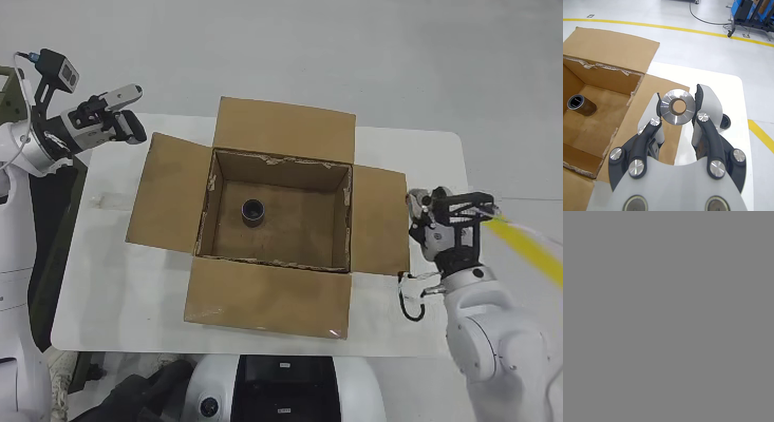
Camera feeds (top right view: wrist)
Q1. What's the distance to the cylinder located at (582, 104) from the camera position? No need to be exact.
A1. 31 centimetres

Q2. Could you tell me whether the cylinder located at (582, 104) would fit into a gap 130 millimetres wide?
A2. yes

